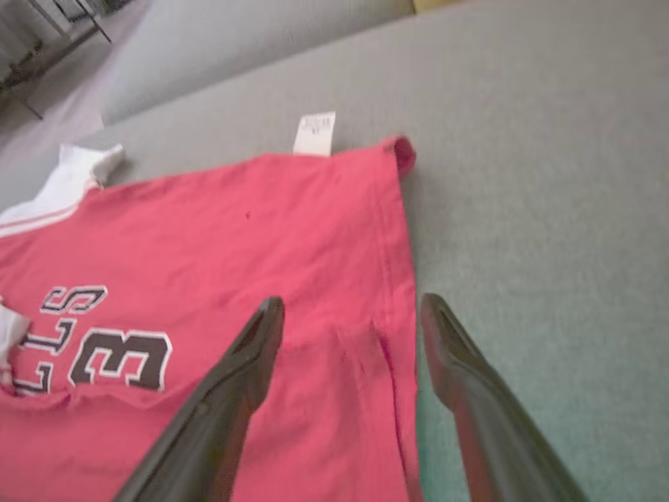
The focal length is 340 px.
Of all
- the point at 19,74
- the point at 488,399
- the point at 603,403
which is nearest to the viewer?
the point at 488,399

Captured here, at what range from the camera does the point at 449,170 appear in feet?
0.693

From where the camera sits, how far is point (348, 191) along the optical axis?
20.3cm

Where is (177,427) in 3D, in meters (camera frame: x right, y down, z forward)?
(-0.030, 0.034, 0.064)

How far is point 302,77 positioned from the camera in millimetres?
339

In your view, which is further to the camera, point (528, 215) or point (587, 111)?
point (587, 111)

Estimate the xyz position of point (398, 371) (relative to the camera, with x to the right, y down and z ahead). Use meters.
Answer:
(0.030, 0.056, 0.156)

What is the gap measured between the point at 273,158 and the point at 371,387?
17.4 cm

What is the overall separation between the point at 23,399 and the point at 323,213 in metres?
0.235

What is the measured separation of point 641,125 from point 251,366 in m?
0.245

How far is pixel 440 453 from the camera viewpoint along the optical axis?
0.457ft

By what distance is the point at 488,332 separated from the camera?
156 mm

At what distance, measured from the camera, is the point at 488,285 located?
6.56 inches

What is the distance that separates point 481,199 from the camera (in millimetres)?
194

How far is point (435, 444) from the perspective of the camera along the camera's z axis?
14.1cm

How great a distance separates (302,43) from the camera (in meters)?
0.515

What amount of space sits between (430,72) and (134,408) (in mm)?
308

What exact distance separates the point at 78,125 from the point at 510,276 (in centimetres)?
194.1

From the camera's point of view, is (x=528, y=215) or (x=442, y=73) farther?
(x=442, y=73)

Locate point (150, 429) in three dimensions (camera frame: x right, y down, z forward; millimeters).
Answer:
(-102, 99, 185)

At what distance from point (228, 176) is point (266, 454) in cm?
19.2

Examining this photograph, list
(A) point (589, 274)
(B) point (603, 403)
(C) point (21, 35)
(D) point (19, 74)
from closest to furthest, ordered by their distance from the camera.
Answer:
(B) point (603, 403) < (A) point (589, 274) < (D) point (19, 74) < (C) point (21, 35)

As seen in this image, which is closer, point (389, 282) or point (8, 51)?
point (389, 282)
